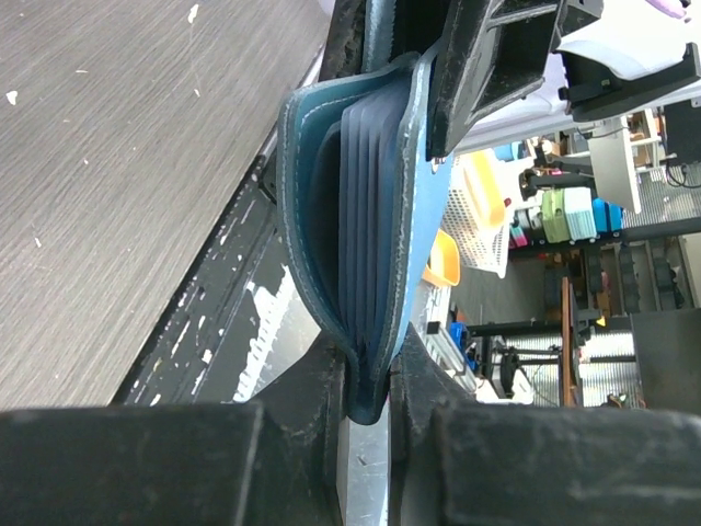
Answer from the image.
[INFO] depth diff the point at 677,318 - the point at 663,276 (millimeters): -1258
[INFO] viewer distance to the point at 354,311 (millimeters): 104
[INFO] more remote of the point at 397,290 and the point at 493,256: point at 493,256
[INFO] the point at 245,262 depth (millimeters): 530
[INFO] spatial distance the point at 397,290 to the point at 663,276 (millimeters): 6444
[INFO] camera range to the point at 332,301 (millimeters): 106
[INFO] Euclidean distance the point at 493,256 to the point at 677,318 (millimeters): 4014
